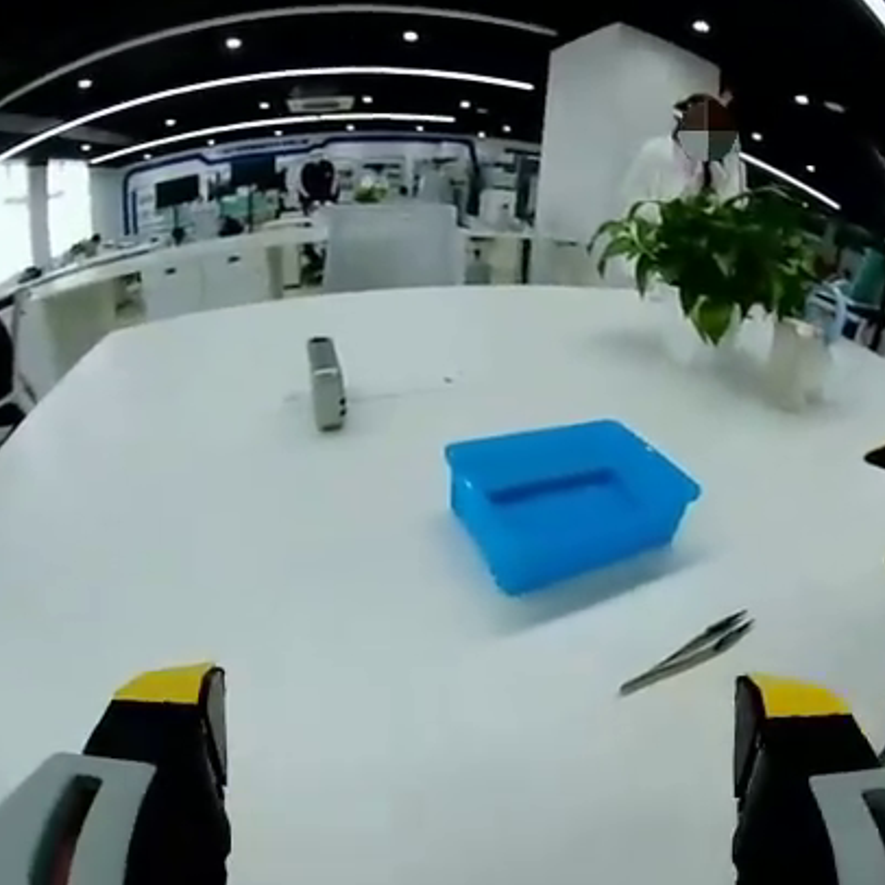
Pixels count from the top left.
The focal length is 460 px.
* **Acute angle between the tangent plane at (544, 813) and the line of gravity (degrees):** 90°
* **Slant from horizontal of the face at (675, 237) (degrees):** 78°
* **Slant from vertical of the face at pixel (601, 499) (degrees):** 89°
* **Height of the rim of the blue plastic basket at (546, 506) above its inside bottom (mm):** 49 mm
